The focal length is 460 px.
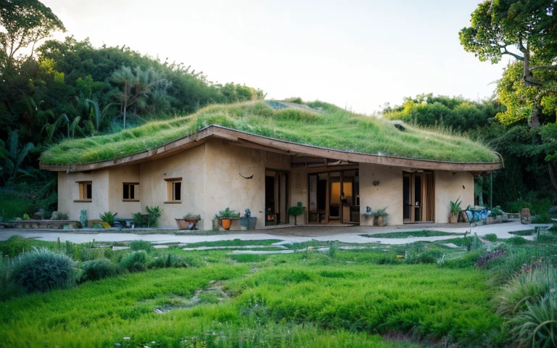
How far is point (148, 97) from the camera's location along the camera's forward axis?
105 feet

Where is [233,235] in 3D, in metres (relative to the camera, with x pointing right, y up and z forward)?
(-1.32, -1.84, 13.48)

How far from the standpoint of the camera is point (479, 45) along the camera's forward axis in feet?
48.1

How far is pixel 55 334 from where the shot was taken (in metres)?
3.92

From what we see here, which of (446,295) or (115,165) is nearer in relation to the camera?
(446,295)

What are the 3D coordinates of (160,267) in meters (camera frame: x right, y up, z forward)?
(-1.93, -1.53, 7.46)

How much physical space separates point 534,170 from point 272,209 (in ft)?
54.5

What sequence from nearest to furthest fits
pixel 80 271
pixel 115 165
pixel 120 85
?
pixel 80 271
pixel 115 165
pixel 120 85

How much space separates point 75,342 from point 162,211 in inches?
530

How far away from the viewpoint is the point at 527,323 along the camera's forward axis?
3.65 metres

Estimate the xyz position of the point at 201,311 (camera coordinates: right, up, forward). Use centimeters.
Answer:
(-80, -144, 479)

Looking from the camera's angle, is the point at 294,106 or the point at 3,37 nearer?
the point at 3,37

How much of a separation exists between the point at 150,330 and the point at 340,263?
4294mm

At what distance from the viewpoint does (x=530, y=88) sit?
14.7 metres

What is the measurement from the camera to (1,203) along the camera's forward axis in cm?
2003

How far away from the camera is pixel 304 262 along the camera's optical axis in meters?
7.92

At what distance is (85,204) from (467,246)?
15.0 meters

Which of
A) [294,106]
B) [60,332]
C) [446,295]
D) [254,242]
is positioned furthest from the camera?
[294,106]

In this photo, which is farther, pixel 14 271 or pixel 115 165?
pixel 115 165

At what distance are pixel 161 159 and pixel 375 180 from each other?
8260mm

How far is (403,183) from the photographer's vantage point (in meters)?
18.5

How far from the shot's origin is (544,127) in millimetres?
19672

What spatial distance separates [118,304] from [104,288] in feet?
2.95
